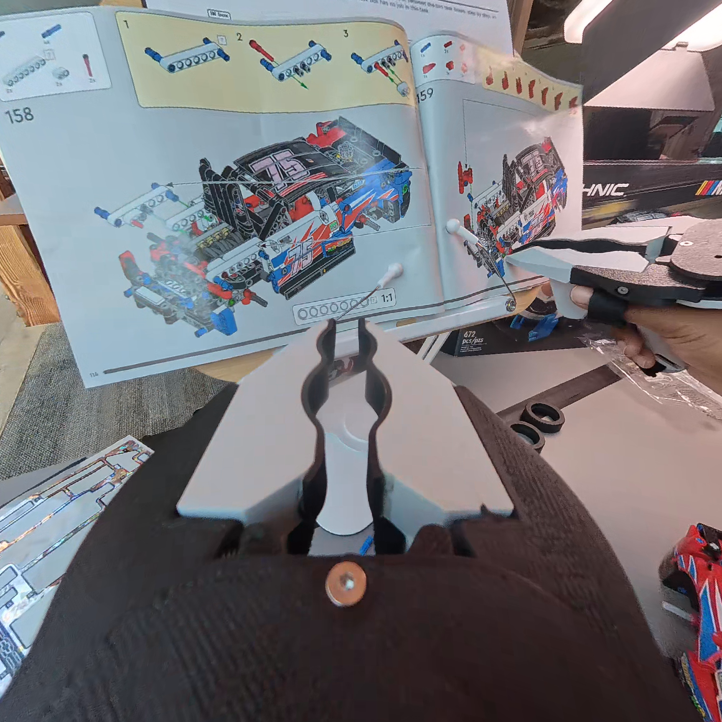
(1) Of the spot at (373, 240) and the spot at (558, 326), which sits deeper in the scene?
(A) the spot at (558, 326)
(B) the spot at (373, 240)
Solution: A
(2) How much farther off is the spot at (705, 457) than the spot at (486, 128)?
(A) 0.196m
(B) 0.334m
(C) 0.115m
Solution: C
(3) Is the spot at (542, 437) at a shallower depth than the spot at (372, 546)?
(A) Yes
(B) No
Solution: B
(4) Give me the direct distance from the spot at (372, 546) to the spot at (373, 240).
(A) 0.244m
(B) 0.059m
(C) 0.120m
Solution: A
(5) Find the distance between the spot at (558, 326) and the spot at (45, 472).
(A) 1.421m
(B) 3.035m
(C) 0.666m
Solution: C
